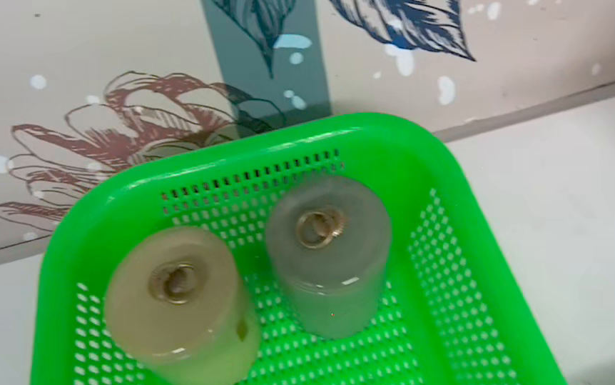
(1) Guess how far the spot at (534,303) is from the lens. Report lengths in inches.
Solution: 13.9
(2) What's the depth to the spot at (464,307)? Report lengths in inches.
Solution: 11.4
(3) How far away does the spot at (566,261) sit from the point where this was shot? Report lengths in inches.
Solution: 14.5
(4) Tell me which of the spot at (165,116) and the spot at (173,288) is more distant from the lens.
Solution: spot at (165,116)
